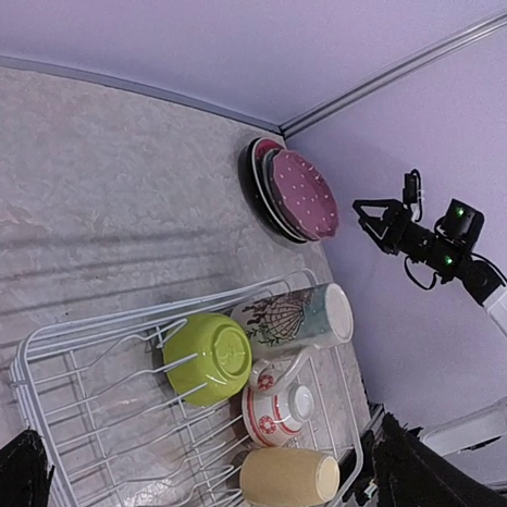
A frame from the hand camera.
Would the left arm have the shorter reach to the rack near 136,456, if arms stood at the photo's left and right edges?
Yes.
If each half of the frame held a separate inventory, which half's inventory, left or right, would contain the rack near 136,456?
Left.
